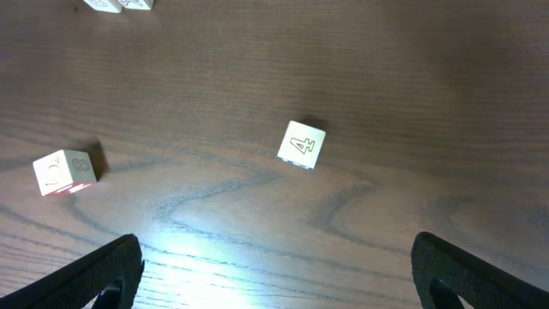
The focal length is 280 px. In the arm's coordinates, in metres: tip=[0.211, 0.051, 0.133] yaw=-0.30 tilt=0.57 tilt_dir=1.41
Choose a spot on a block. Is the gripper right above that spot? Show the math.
Block: pixel (63, 170)
Where the gripper would land: (287, 217)
Gap right in the picture ≈ -0.185 m
Gap up in the picture ≈ 0.037 m
Picture right, in the arm's axes = (cos(yaw), sin(yaw)) = (cos(-0.30), sin(-0.30)) = (0.955, -0.296)
Picture up, in the arm's axes = (-sin(yaw), cos(yaw)) = (0.296, 0.955)
Move = gap right × picture right + gap up × picture up = -0.185 × (0.955, -0.296) + 0.037 × (0.296, 0.955) = (-0.166, 0.090) m
Goal = tip + move = (0.211, 0.051) + (-0.166, 0.090) = (0.045, 0.141) m
Length of the move = √((-0.166)² + 0.090²) = 0.189 m
Lined up (within 0.02 m)? 0.189 ≥ 0.02, so no
